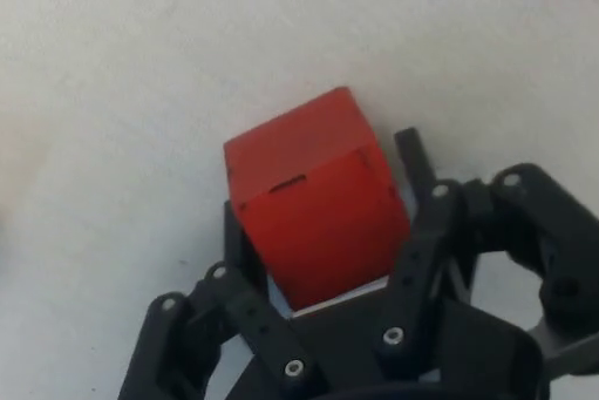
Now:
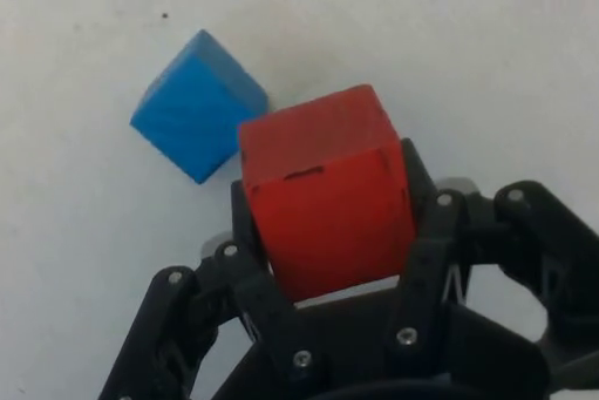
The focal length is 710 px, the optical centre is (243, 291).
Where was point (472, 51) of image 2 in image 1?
[250, 73]
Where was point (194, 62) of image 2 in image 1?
out of view
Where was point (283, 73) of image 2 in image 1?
out of view
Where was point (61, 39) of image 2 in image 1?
out of view
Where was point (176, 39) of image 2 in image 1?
out of view
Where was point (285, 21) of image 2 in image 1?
out of view
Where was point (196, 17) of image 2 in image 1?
out of view
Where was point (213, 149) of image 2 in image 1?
out of view
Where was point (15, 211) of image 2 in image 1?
out of view
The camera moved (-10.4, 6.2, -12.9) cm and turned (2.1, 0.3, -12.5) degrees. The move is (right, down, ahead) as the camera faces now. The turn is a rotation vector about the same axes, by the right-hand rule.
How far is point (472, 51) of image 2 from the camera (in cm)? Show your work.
Match in image 1: (250, 73)
Lens distortion: small
With the camera's turn undone = (250, 73) rotated by (-2.1, -0.3, 12.5) degrees = (290, 107)
Disparity in x = 290 − 472 = -182 px
Pixels from centre = 290 − 243 = 47 px
Depth = (focal length × move right − pixels from centre × move ahead) / disparity = (710 × (-10.4) − 47 × (-12.9)) / (-182) = (-7384 − (-606.3)) / (-182) = -6777.7 / (-182) = 37.2 cm
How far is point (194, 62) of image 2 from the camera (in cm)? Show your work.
Match in image 1: out of view, so can't triangulate
Depth ≈ 33.9 cm
